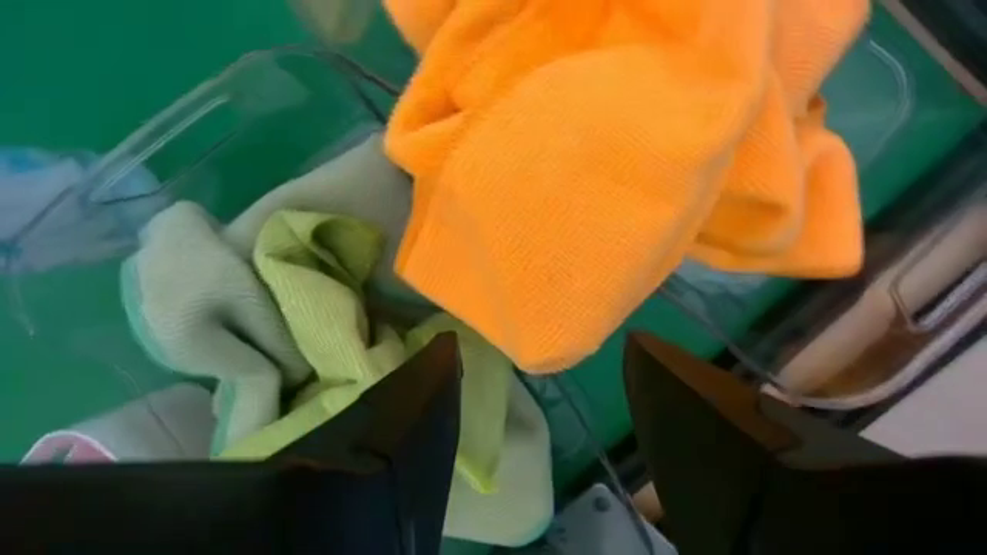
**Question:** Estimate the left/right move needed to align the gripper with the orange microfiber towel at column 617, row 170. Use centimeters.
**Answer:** right by 2.6 centimeters

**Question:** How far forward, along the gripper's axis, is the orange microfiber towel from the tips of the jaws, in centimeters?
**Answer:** approximately 5.2 centimeters

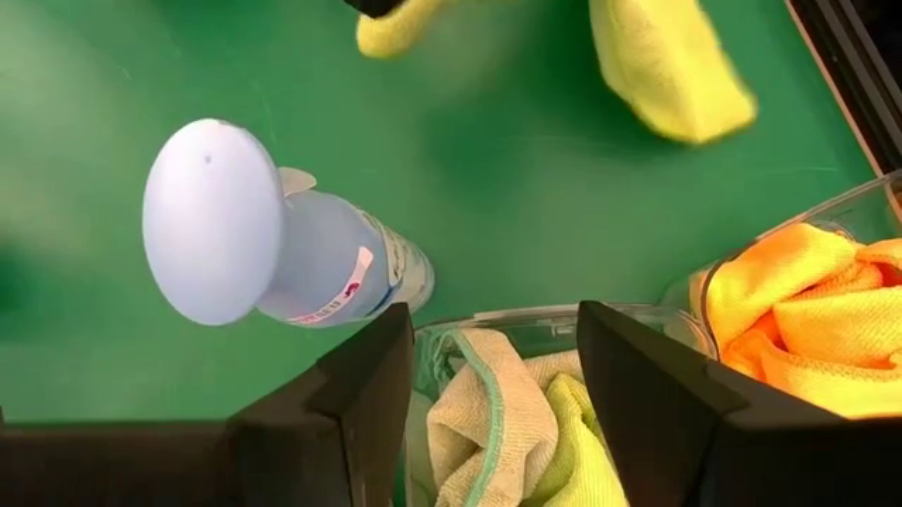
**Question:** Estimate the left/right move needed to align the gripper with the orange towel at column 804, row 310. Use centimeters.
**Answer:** right by 17.8 centimeters

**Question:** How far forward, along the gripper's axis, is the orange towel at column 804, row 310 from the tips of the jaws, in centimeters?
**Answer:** approximately 11.9 centimeters

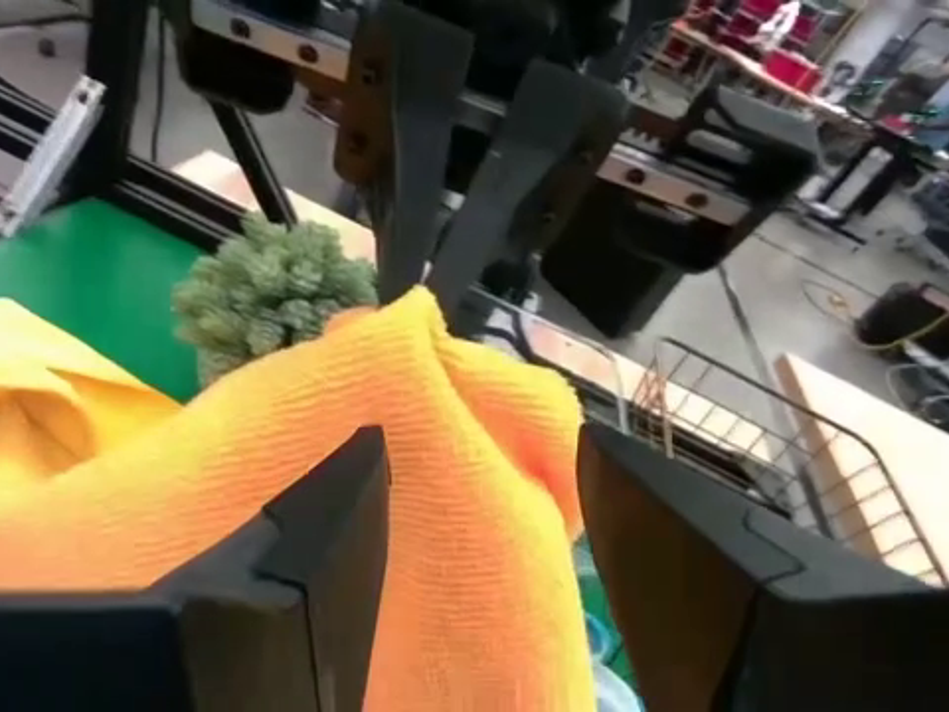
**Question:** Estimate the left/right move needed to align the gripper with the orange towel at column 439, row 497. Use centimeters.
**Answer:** left by 0.6 centimeters

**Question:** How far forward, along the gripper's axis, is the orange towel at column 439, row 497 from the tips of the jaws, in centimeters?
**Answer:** approximately 1.4 centimeters

